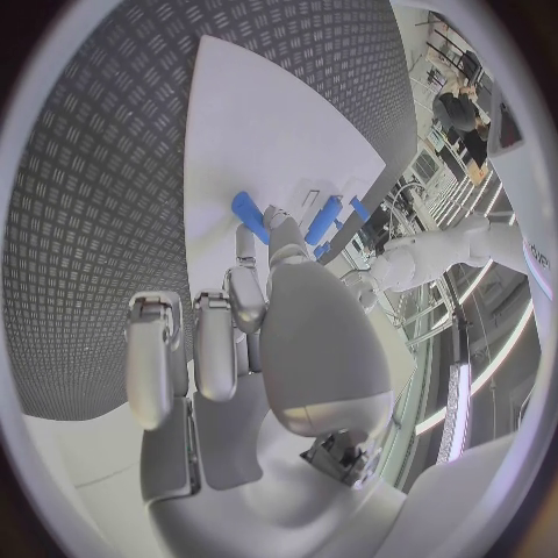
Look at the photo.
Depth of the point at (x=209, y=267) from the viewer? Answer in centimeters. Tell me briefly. The depth of the point at (x=209, y=267) is 15.3 centimetres.
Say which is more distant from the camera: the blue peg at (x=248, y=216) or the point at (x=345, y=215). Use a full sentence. In this photo, of the blue peg at (x=248, y=216) and the point at (x=345, y=215), the more distant one is the point at (x=345, y=215).
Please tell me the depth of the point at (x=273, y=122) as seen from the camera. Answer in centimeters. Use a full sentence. From the lens, the point at (x=273, y=122) is about 8.4 centimetres away.
